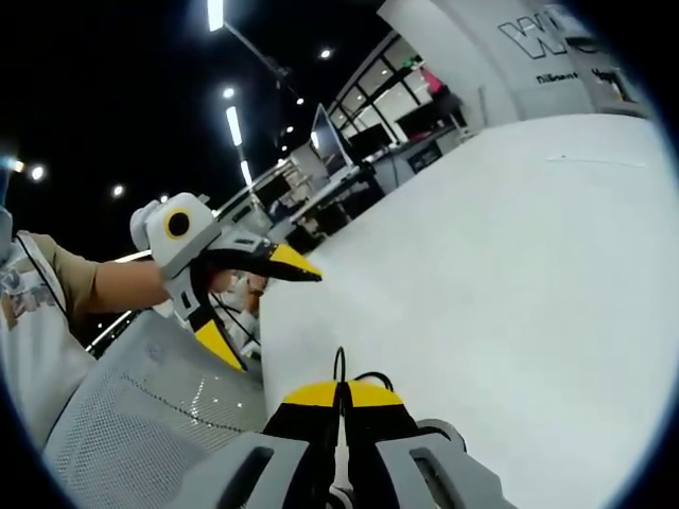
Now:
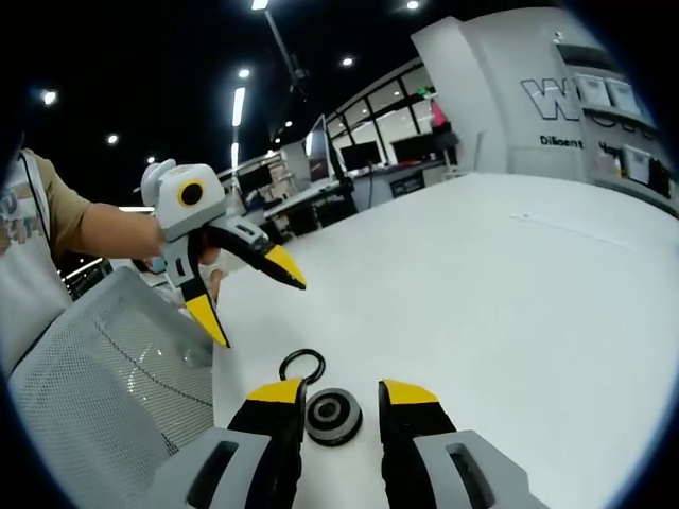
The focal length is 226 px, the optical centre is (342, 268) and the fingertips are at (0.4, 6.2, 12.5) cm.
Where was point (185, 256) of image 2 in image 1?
[189, 287]
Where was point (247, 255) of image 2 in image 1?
[254, 265]
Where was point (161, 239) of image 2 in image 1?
[164, 277]
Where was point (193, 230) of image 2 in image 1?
[193, 260]
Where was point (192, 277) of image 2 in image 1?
[198, 306]
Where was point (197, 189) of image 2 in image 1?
[183, 218]
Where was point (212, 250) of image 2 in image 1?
[220, 274]
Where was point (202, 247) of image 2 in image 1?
[209, 274]
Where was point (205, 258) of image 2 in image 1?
[215, 284]
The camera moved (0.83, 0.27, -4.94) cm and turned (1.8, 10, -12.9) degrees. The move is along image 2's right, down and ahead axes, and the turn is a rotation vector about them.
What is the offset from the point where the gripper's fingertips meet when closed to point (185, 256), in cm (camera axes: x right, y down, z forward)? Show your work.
In image 1: (189, 287)
Lens distortion: too large to triangulate
Depth by eye ≈ 17.5 cm
Right of the camera ≈ -14.8 cm
Down from the camera ≈ -1.2 cm
Offset = (right, down, depth) − fingertips = (-14.8, -1.2, 17.5) − (0.4, 6.2, 12.5) = (-15.2, -7.4, 5.0) cm
Between the fingers? no
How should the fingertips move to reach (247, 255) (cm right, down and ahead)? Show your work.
In image 1: (254, 265)
Lens distortion: too large to triangulate
Depth by eye ≈ 20.9 cm
Right of the camera ≈ -9.4 cm
Down from the camera ≈ -1.3 cm
Offset = (right, down, depth) − fingertips = (-9.4, -1.3, 20.9) − (0.4, 6.2, 12.5) = (-9.8, -7.5, 8.4) cm
Between the fingers? no
